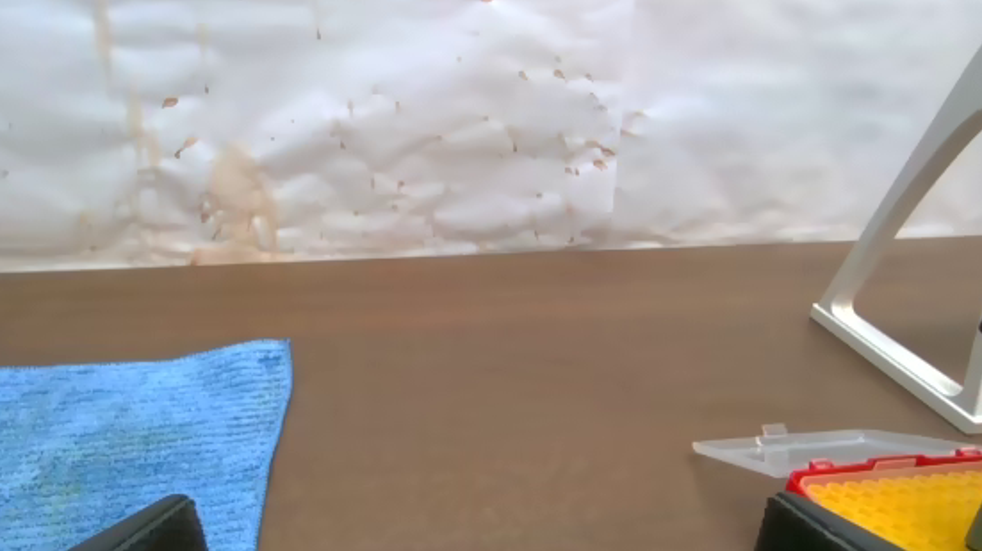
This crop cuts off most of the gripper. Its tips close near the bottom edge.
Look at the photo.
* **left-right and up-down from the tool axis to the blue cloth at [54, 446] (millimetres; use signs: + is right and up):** -266, -152
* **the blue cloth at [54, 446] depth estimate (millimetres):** 350
